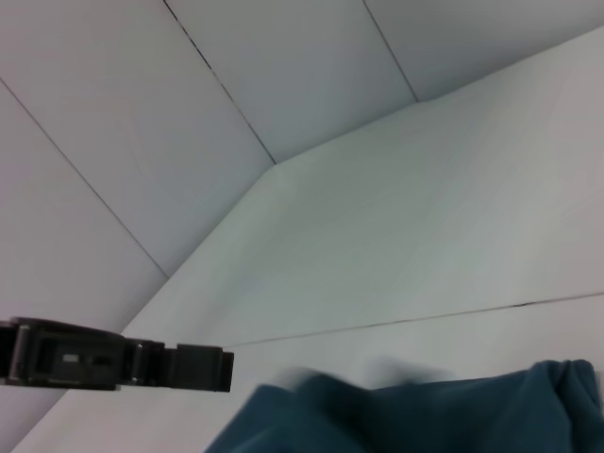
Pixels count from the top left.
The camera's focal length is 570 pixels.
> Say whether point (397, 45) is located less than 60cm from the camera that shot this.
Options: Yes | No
No
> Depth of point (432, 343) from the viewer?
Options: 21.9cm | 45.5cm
45.5cm
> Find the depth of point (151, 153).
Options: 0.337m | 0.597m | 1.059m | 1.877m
1.059m
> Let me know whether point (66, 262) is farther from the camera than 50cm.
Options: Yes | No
Yes
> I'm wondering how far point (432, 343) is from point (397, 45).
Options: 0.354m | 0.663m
0.663m
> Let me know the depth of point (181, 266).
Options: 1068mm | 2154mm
1068mm
